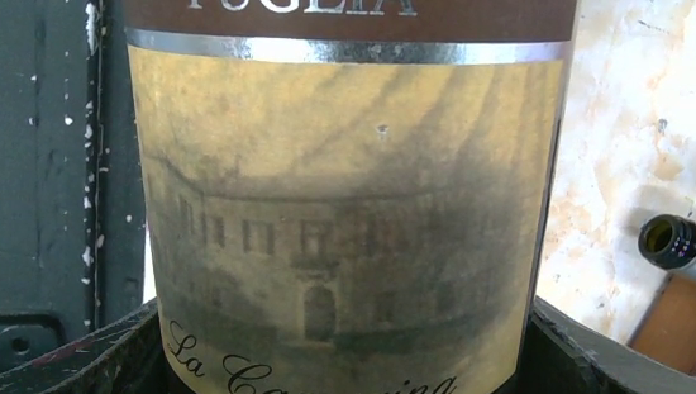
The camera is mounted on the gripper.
In this image, the depth of the surface at x=294, y=52 is roughly 6 cm.
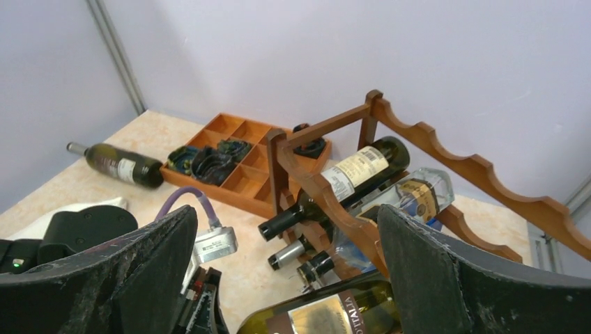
In this image, the depth of the surface at x=488, y=204 is roughly 68 cm.
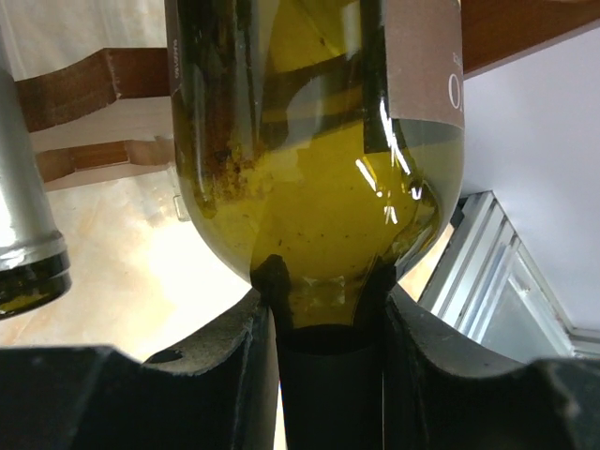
In this image, the depth of the surface at x=559, y=62 is roughly 32 cm.
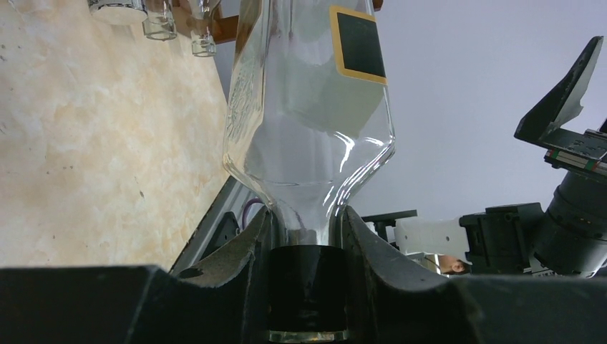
In this image, the depth of the surface at x=482, y=51 is roughly 54 cm.
